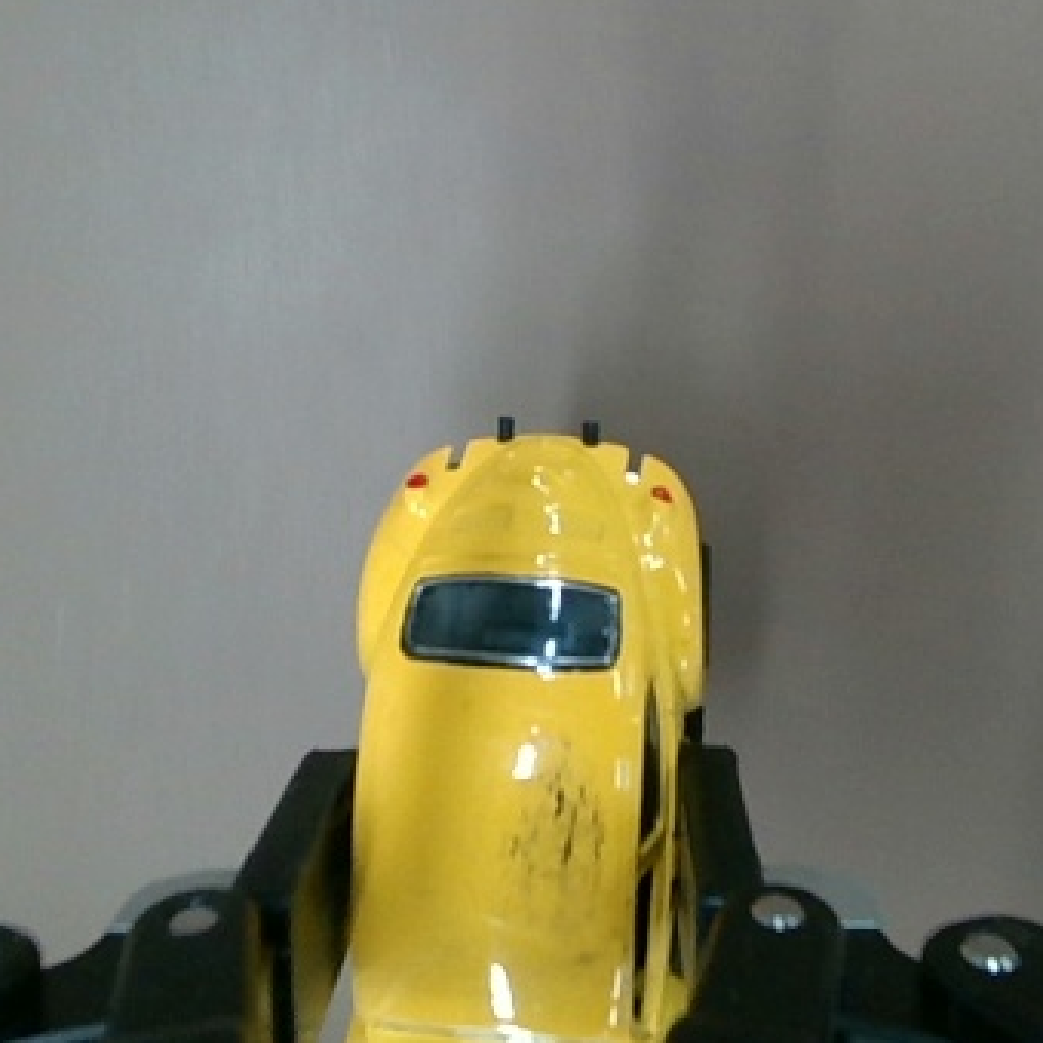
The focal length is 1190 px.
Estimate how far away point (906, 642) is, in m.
0.305
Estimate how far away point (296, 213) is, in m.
0.288
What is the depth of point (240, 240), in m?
0.288
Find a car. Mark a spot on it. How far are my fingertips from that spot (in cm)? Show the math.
Where the fingertips would meet: at (514, 812), depth ≈ 16.4 cm
Car: at (529, 611), depth ≈ 14.2 cm
Forward = object depth - fingertip depth = 14.2 - 16.4 = -2.2 cm
Right of the fingertips ≈ 0.3 cm
Down from the fingertips ≈ -3.3 cm
Straight-line distance = √(forward² + right² + down²) = √((-2.2)² + 0.3² + (-3.3)²) = 4.0 cm
